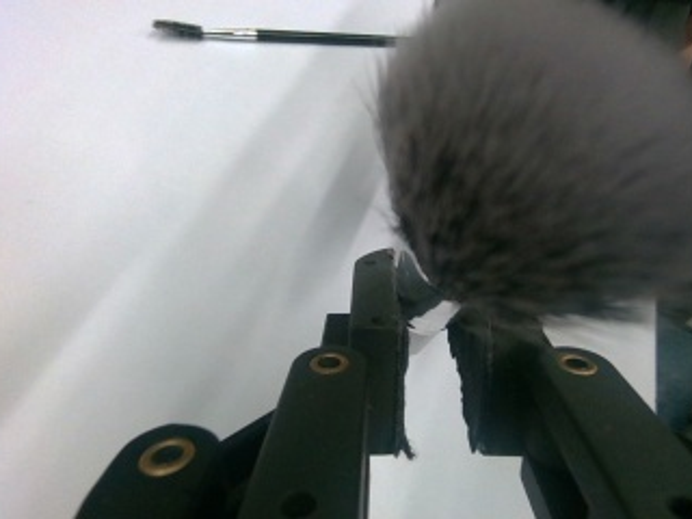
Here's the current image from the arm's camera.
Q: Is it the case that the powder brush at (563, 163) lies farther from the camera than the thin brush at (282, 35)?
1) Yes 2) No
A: 2
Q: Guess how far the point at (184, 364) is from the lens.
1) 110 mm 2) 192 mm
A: 2
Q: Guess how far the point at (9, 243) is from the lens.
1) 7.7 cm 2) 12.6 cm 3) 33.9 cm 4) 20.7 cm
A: 4
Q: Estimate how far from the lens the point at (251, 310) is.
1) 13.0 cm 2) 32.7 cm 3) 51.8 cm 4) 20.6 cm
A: 4
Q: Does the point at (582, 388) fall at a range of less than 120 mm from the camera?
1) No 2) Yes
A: 2
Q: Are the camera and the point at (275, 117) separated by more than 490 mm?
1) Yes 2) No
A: 2
